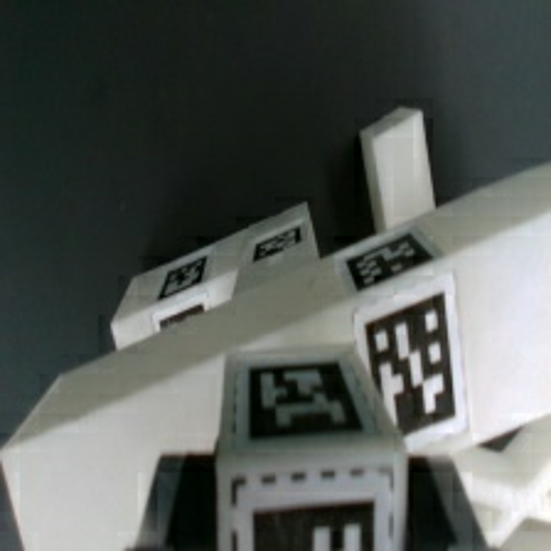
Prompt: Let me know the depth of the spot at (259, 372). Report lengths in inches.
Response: Around 3.2 in

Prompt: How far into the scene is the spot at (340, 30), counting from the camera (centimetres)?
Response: Around 18.4 cm

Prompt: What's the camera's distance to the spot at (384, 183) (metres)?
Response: Around 0.163 m

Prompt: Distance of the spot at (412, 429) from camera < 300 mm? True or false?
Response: True

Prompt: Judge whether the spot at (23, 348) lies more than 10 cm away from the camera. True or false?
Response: True

